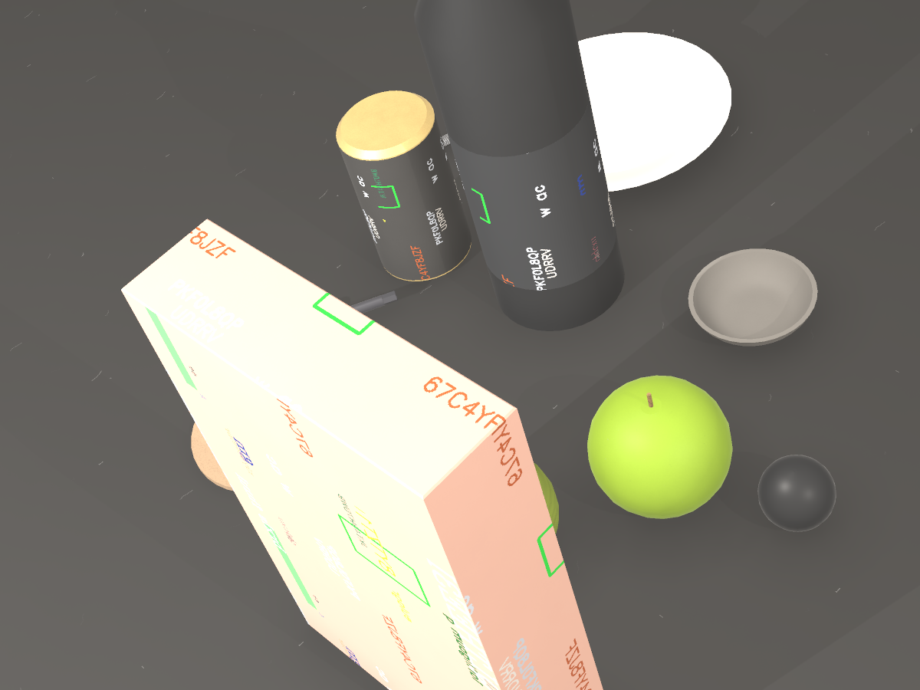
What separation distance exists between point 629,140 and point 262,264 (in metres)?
0.492

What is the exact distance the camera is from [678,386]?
0.860 meters

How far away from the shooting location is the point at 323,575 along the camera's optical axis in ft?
2.556

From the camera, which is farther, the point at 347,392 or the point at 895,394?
the point at 895,394

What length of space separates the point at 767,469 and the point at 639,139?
333 millimetres

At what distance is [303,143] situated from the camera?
3.902 ft

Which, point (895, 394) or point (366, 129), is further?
point (366, 129)

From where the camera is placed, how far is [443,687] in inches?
29.67

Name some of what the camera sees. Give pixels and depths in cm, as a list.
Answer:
- ball (796, 493): 83.5 cm
- can (405, 185): 99.0 cm

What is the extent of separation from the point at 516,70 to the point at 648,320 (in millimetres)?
219

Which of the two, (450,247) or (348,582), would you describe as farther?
(450,247)

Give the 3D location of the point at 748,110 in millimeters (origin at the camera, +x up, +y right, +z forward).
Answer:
(169, 208, 1103)

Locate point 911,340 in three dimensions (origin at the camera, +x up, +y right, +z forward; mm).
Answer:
(3, 276, 935)

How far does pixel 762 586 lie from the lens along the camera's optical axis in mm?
846

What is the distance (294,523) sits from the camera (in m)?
0.746

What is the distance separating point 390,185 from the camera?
990 mm

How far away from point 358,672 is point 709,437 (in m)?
0.238

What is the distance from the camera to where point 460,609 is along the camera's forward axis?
635 mm
